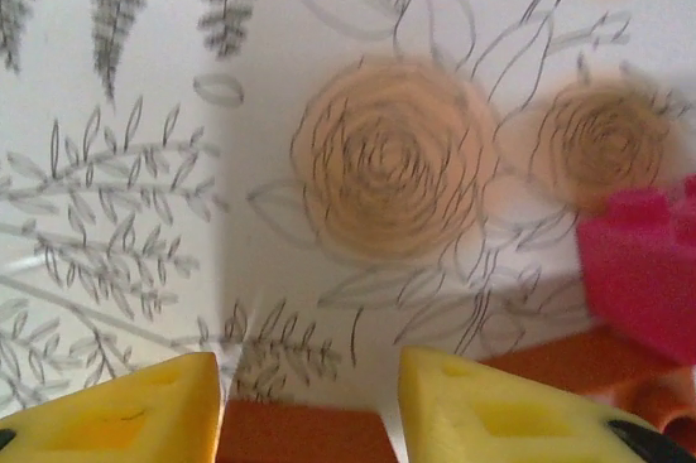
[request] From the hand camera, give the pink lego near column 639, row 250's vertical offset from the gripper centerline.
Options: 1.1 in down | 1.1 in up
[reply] 1.1 in up
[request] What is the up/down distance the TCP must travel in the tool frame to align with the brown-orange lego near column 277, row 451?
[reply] 0.2 in down.
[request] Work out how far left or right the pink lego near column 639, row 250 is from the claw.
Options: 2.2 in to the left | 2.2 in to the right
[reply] 2.2 in to the right
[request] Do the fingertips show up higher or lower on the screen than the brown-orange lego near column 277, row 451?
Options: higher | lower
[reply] higher
